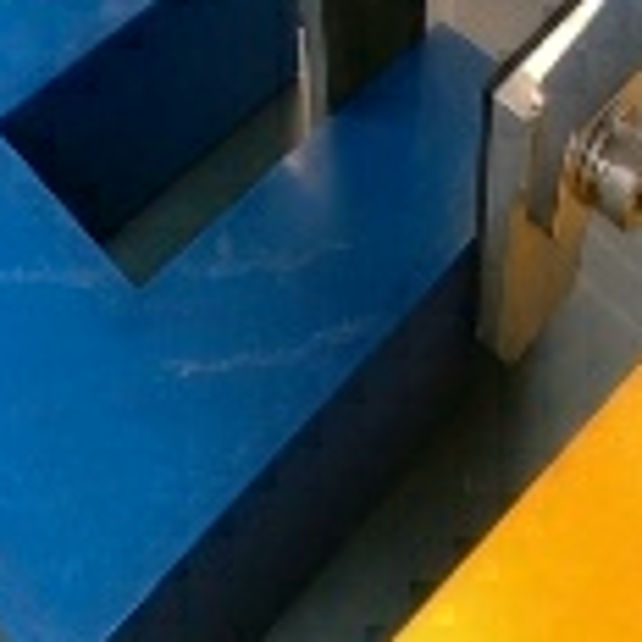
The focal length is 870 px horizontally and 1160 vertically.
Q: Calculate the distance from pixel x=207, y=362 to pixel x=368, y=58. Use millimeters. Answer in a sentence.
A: Pixel x=207, y=362 and pixel x=368, y=58 sit about 49 mm from each other.
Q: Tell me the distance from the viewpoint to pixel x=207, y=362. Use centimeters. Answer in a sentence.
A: Along the camera's viewing axis, pixel x=207, y=362 is 11.6 cm out.
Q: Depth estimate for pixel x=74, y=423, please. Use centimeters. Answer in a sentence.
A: From where the picture was taken, pixel x=74, y=423 is about 11.3 cm away.
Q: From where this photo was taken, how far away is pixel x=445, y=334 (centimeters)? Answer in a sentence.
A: Pixel x=445, y=334 has a depth from the camera of 12.7 cm.
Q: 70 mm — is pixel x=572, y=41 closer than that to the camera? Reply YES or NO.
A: NO.
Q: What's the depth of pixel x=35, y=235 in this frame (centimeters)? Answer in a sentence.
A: Pixel x=35, y=235 sits 12.9 cm from the camera.
